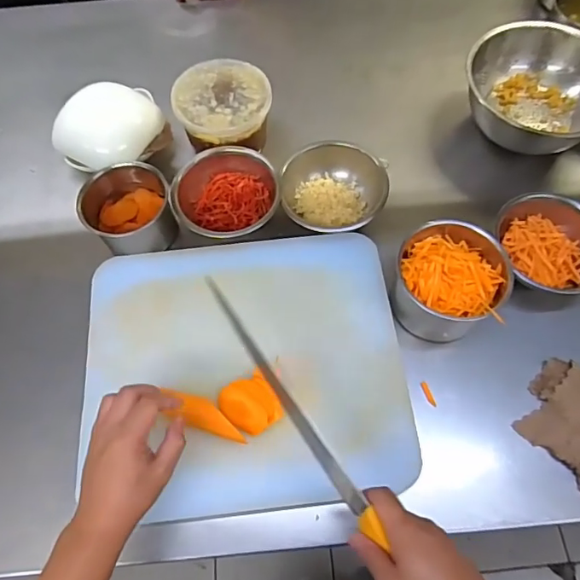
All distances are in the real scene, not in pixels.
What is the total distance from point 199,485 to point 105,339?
22.0 centimetres

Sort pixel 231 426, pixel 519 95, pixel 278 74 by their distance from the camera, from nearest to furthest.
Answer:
pixel 231 426 → pixel 519 95 → pixel 278 74

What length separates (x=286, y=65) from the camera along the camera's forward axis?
3.069 feet

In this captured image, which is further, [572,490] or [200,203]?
[200,203]

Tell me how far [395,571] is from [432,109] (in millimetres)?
717

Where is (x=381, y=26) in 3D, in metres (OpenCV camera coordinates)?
(0.172, -0.492, 0.927)

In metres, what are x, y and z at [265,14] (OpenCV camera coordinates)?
(-0.049, -0.552, 0.994)

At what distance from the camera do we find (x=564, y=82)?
79.5 centimetres

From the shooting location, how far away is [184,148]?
81.5cm

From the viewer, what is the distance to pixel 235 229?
2.294 ft

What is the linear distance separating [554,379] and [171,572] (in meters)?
1.15

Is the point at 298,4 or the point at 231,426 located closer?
the point at 231,426

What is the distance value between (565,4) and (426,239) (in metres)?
0.59

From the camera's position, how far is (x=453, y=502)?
564mm

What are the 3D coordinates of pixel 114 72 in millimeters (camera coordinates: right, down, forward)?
(-336, -418, 950)

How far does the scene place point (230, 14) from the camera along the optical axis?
3.268 feet

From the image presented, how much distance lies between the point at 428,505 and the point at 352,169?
1.471 ft

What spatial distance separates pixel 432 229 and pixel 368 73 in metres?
0.39

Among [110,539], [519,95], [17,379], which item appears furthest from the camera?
[519,95]

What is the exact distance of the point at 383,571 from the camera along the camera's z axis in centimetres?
42.6

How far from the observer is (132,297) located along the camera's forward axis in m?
0.65

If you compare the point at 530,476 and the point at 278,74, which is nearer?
the point at 530,476

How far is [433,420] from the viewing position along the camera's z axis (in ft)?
2.00
